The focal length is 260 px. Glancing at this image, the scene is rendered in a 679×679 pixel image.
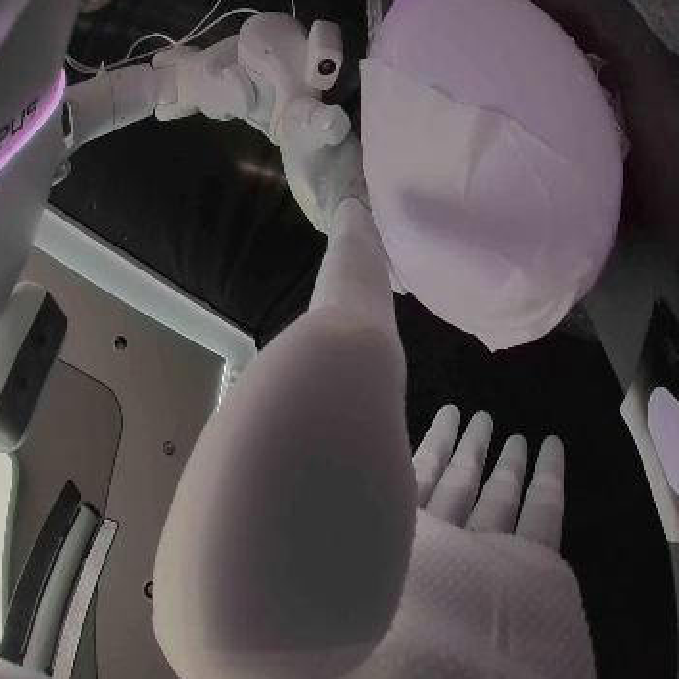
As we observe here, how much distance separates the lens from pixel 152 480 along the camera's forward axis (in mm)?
998

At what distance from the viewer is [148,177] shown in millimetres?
948

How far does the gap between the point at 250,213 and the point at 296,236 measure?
0.236 m

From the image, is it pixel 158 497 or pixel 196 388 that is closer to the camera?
pixel 158 497

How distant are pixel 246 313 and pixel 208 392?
43.9cm

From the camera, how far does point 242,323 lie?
1.601 meters

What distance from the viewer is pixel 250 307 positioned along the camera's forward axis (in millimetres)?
1513

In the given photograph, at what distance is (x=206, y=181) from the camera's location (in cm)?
102.0

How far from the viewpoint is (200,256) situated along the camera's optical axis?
1.269 m

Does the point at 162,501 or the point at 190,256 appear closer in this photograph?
the point at 162,501

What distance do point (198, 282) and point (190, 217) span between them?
1.113 ft

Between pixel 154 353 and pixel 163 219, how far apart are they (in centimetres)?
55.6

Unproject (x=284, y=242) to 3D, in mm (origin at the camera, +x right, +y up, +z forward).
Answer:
(-269, 382, 1246)

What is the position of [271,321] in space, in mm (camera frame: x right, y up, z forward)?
(-409, 92, 1549)

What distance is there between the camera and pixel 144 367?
45.56 inches

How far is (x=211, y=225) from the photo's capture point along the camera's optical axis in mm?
1166

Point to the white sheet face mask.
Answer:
(482,187)

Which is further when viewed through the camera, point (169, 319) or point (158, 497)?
point (169, 319)
